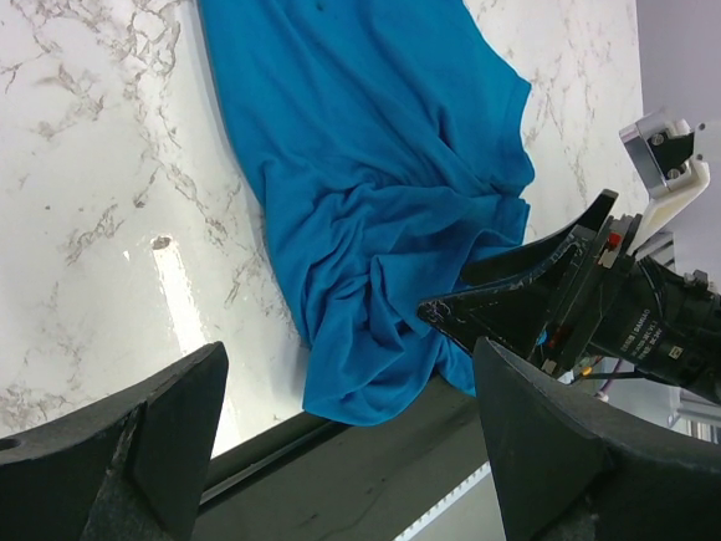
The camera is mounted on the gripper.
The along-axis distance from the fingertips to the blue cloth located at (x=372, y=110) works out to 25 cm.
In the photo, the blue cloth located at (x=372, y=110) is found to the right of the gripper.
